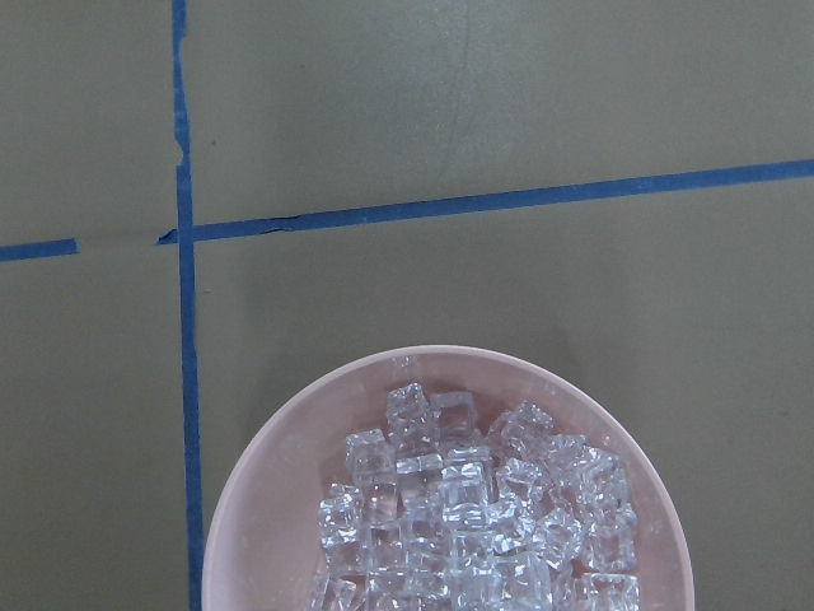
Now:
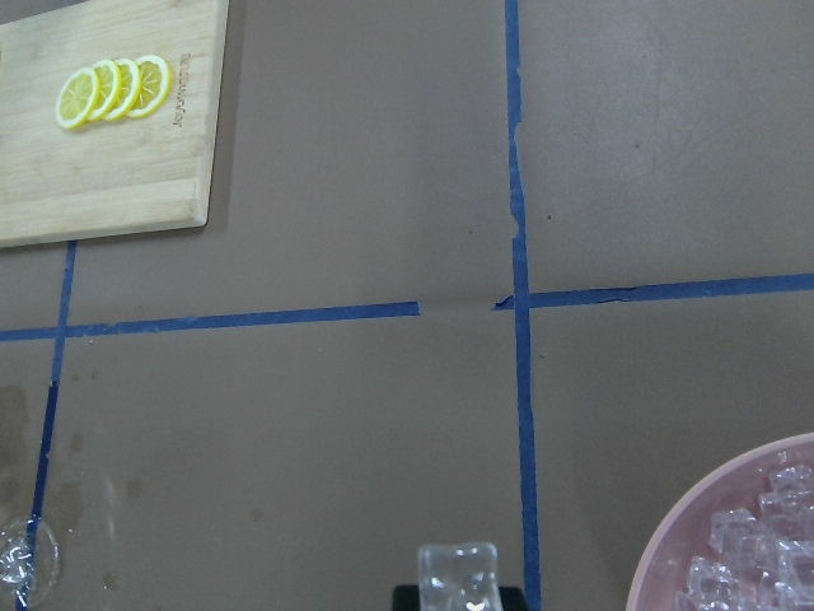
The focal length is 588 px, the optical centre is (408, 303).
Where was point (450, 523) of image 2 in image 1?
[112, 474]
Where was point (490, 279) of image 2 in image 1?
[152, 211]
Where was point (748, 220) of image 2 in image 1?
[403, 146]
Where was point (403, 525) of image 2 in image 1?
[62, 481]
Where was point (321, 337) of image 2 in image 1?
out of view
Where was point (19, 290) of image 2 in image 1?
out of view
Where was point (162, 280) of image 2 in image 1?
out of view
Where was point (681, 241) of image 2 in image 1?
[341, 168]
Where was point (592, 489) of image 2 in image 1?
[253, 423]
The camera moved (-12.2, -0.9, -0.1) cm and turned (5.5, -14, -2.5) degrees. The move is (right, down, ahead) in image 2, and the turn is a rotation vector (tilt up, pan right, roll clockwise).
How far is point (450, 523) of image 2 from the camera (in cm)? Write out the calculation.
Same point in image 1: (112, 474)
Lens distortion: small
Without the rotation = (112, 474) rotated by (-5.5, 14, 2.5) degrees = (262, 510)
Parallax in x = 262 - 450 = -188 px
Pixels from centre = 262 - 408 = -146 px
Depth = (focal length * move right - pixels from centre * move ahead) / parallax = (588 * (-12.2) - (-146) * (-0.1)) / (-188) = (-7173.6 - 14.6) / (-188) = -7188.2 / (-188) = 38.2 cm
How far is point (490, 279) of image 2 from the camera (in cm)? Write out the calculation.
Same point in image 1: (152, 211)
Lens distortion: small
Without the rotation = (152, 211) rotated by (-5.5, 14, 2.5) degrees = (314, 266)
Parallax in x = 314 - 490 = -176 px
Pixels from centre = 314 - 408 = -94 px
Depth = (focal length * move right - pixels from centre * move ahead) / parallax = (588 * (-12.2) - (-94) * (-0.1)) / (-176) = (-7173.6 - 9.4) / (-176) = -7183 / (-176) = 40.8 cm
